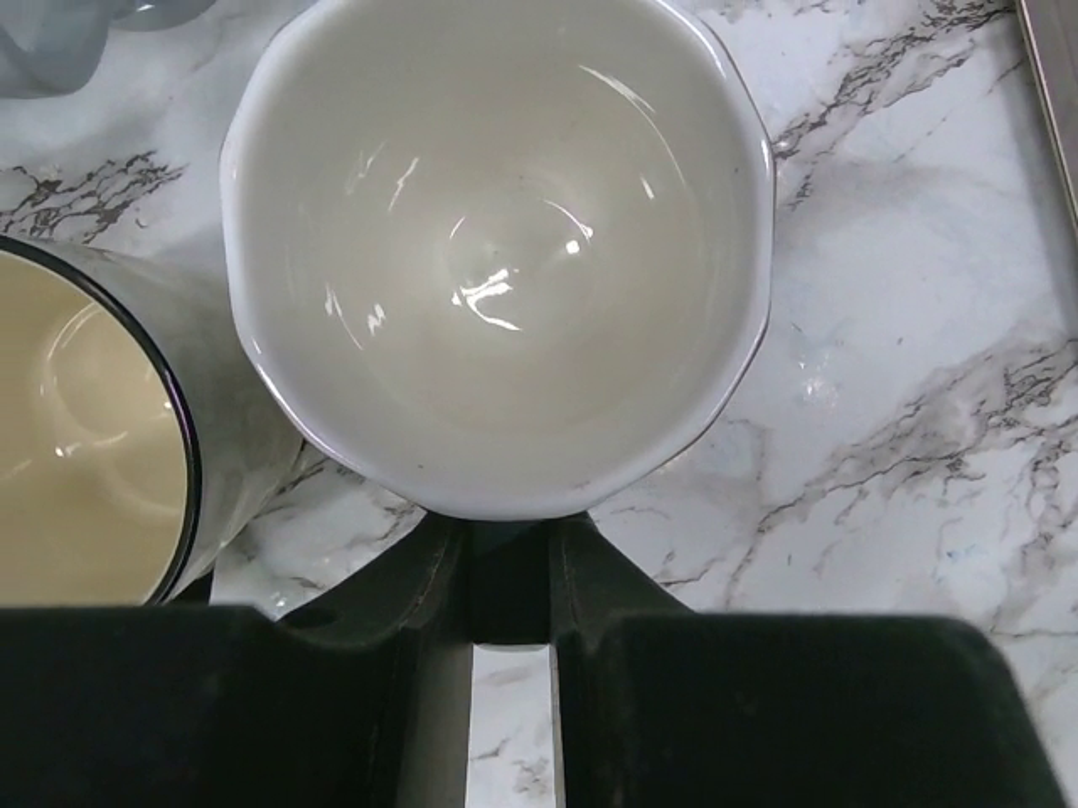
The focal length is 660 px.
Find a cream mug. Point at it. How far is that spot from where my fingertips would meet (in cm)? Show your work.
Where the fingertips would meet: at (515, 495), depth ~ 14.9 cm
Cream mug: at (499, 206), depth ~ 11.6 cm
Forward = object depth - fingertip depth = 11.6 - 14.9 = -3.3 cm
Right of the fingertips ~ -0.1 cm
Down from the fingertips ~ -5.5 cm
Distance = sqrt(forward**2 + right**2 + down**2) = sqrt((-3.3)**2 + (-0.1)**2 + (-5.5)**2) = 6.4 cm
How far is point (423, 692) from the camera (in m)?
0.076
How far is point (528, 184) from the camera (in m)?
0.114
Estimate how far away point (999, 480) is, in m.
0.229
